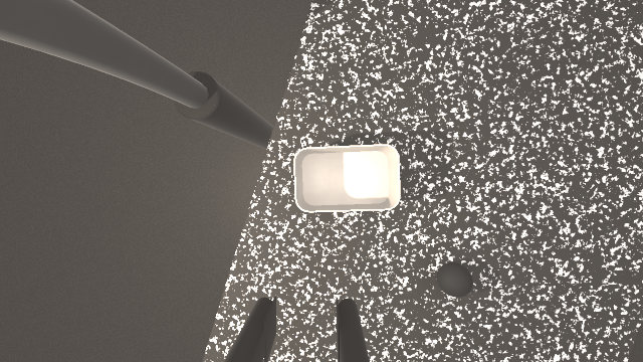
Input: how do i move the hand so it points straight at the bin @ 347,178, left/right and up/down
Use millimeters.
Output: right by 48, up by 60
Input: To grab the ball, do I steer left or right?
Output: right
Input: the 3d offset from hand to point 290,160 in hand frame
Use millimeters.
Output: left by 58, up by 94, forward by 375
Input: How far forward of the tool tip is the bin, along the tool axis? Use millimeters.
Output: 367
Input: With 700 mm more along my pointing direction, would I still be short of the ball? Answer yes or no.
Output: no
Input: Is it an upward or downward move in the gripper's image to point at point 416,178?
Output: up
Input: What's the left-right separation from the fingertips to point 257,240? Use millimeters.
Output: left by 122
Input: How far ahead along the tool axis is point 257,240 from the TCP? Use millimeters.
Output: 375
